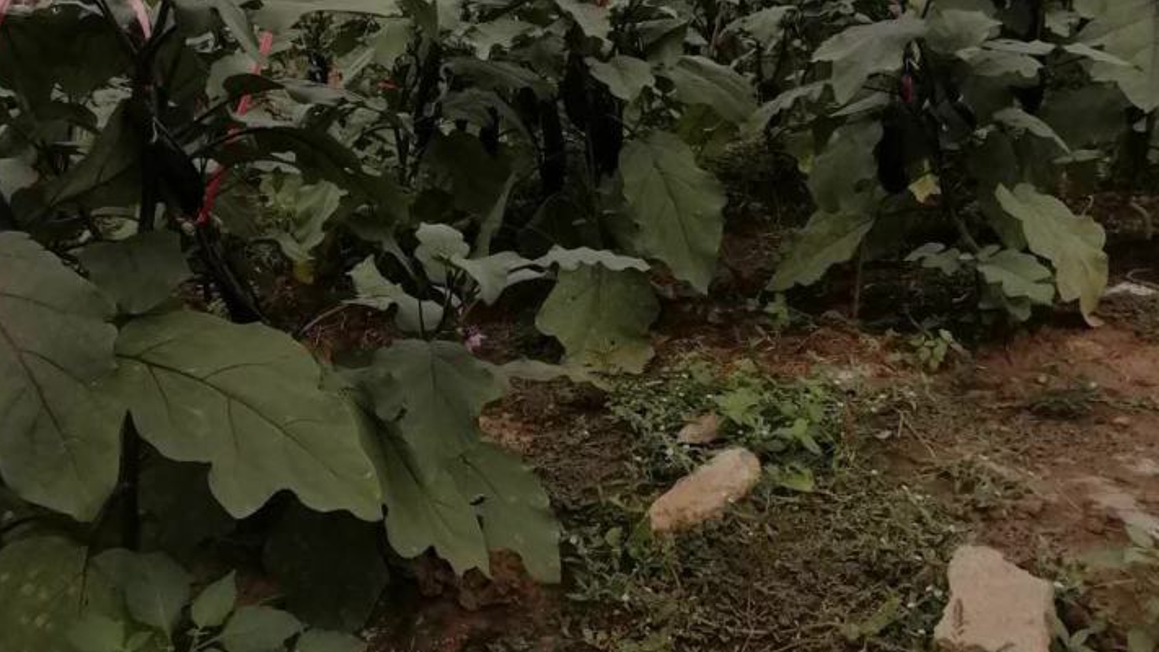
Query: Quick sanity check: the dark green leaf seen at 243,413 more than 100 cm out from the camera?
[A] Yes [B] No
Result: [B]
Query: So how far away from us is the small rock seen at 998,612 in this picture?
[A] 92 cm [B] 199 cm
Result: [A]
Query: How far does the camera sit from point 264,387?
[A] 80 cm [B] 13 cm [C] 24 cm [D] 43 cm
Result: [A]
